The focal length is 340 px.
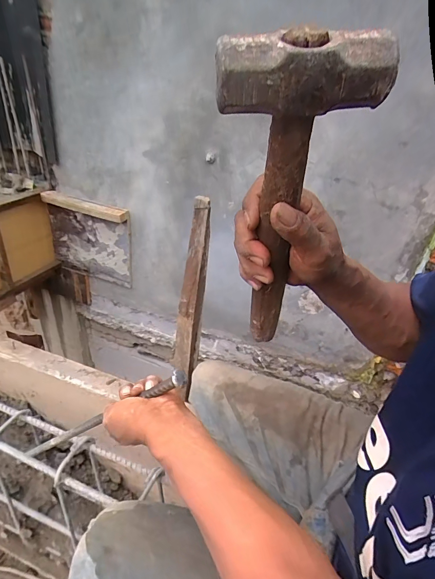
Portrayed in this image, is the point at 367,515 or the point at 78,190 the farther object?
the point at 78,190

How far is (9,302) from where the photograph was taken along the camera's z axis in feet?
4.874

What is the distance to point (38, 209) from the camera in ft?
4.858

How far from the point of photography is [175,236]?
141.7 centimetres

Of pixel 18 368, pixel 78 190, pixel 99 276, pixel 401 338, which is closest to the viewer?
pixel 401 338

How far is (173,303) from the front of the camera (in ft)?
5.366

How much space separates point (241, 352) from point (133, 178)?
0.911 meters

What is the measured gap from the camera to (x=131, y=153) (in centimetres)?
130.8

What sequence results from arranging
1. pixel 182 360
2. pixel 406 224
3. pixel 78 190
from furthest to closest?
1. pixel 78 190
2. pixel 406 224
3. pixel 182 360

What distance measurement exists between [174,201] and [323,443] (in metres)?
1.080

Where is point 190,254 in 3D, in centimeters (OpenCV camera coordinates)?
(-6.0, -7.8, 76.0)

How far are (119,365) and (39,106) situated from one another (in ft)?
4.505

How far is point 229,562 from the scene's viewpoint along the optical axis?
28.4cm

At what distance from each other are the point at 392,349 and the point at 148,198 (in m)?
1.206

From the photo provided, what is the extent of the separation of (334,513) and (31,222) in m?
1.544

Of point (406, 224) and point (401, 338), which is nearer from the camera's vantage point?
point (401, 338)

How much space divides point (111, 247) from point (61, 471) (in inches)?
45.08

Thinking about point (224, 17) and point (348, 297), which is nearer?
point (348, 297)

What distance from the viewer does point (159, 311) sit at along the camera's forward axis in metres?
1.664

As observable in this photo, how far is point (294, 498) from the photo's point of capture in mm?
471

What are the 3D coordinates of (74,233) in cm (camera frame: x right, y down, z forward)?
(-67.6, -26.2, 159.6)

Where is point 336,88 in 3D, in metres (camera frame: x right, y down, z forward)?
(0.067, -0.112, 0.189)

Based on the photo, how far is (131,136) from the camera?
4.155 feet
